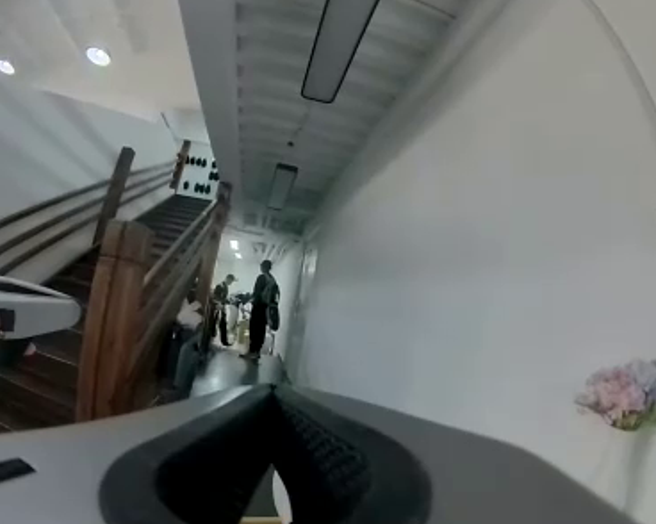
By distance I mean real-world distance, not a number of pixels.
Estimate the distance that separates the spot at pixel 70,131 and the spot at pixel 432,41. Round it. It's about 310 cm.
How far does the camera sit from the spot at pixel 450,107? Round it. Somewhere near 118 cm.
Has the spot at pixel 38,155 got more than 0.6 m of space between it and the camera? Yes
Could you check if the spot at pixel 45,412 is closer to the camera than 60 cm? No
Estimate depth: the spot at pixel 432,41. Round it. About 130 cm from the camera.
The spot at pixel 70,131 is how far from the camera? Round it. Roughly 170 cm from the viewpoint.
